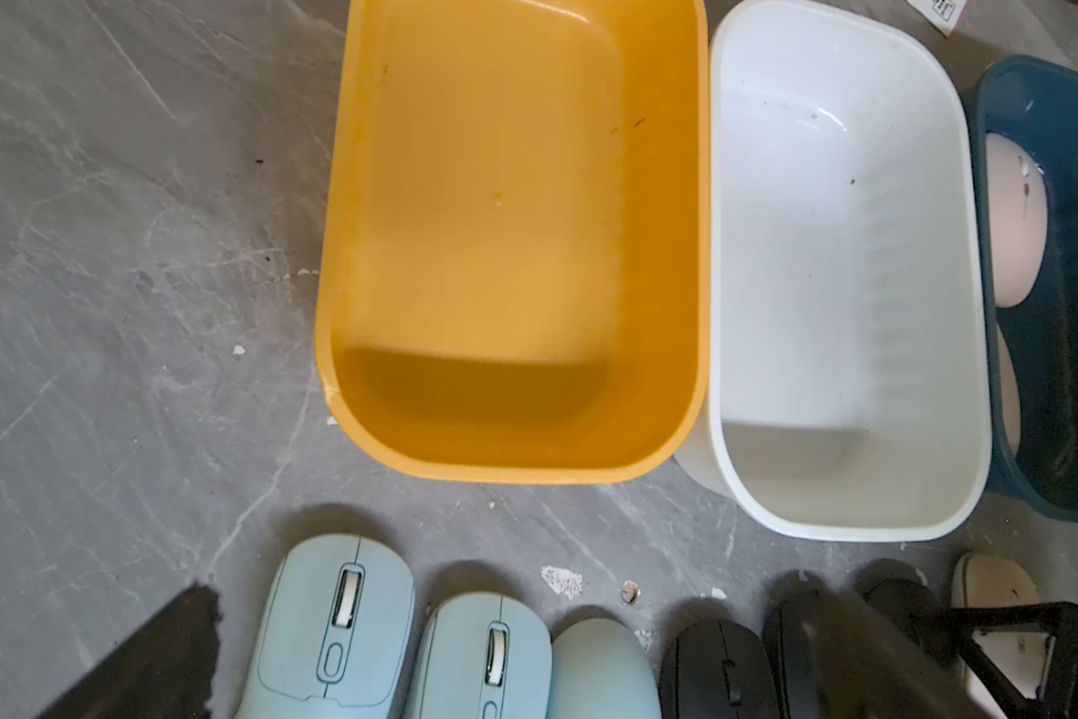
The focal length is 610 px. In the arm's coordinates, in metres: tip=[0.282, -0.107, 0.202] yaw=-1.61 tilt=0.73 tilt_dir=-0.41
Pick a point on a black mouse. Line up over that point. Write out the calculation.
Black mouse: pixel (717, 689)
Where the gripper would land: (375, 486)
Error right in the image ≈ 0.156 m
Error up in the image ≈ -0.086 m
Image right, in the arm's axes = (cos(yaw), sin(yaw)) = (cos(-1.61), sin(-1.61)) = (-0.039, -0.999)
Image up, in the arm's axes = (-sin(yaw), cos(yaw)) = (0.999, -0.039)
Move = error right × image right + error up × image up = 0.156 × (-0.039, -0.999) + (-0.086) × (0.999, -0.039) = (-0.092, -0.152) m
Goal = tip + move = (0.282, -0.107) + (-0.092, -0.152) = (0.190, -0.259) m
Distance to move = √((-0.092)² + (-0.152)²) = 0.178 m
Lined up to begin with (within 0.02 m)? 0.178 ≥ 0.02, so no
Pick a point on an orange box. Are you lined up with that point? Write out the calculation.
Orange box: pixel (511, 331)
Where the gripper would land: (375, 486)
Error right in the image ≈ 0.063 m
Error up in the image ≈ 0.068 m
Image right, in the arm's axes = (cos(yaw), sin(yaw)) = (cos(-1.61), sin(-1.61)) = (-0.039, -0.999)
Image up, in the arm's axes = (-sin(yaw), cos(yaw)) = (0.999, -0.039)
Move = error right × image right + error up × image up = 0.063 × (-0.039, -0.999) + 0.068 × (0.999, -0.039) = (0.065, -0.066) m
Goal = tip + move = (0.282, -0.107) + (0.065, -0.066) = (0.347, -0.173) m
Distance to move = √(0.065² + (-0.066)²) = 0.093 m
Lined up (within 0.02 m)? 0.093 ≥ 0.02, so no
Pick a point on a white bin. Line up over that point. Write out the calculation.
White bin: pixel (840, 434)
Where the gripper would land: (375, 486)
Error right in the image ≈ 0.261 m
Error up in the image ≈ 0.019 m
Image right, in the arm's axes = (cos(yaw), sin(yaw)) = (cos(-1.61), sin(-1.61)) = (-0.039, -0.999)
Image up, in the arm's axes = (-sin(yaw), cos(yaw)) = (0.999, -0.039)
Move = error right × image right + error up × image up = 0.261 × (-0.039, -0.999) + 0.019 × (0.999, -0.039) = (0.009, -0.261) m
Goal = tip + move = (0.282, -0.107) + (0.009, -0.261) = (0.291, -0.368) m
Distance to move = √(0.009² + (-0.261)²) = 0.261 m
Lined up to begin with (within 0.02 m)? 0.261 ≥ 0.02, so no
